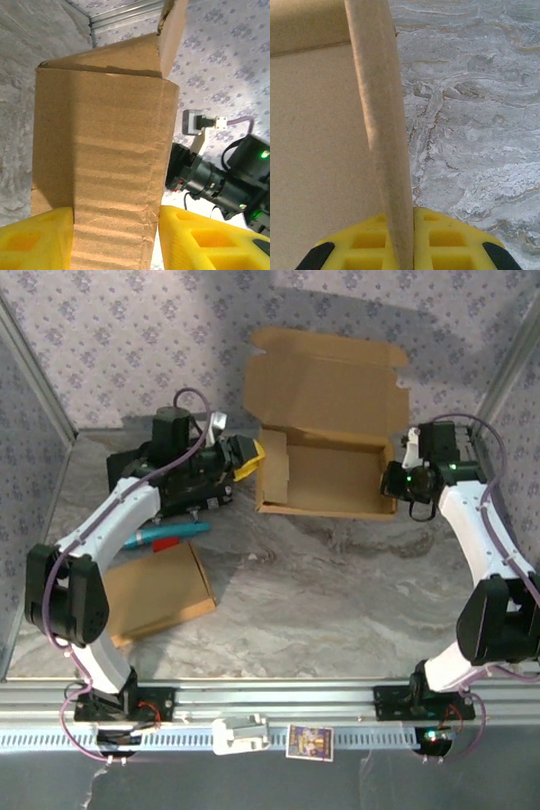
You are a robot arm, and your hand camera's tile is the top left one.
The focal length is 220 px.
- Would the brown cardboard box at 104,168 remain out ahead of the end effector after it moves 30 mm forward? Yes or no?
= no
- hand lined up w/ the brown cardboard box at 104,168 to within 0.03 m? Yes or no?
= yes
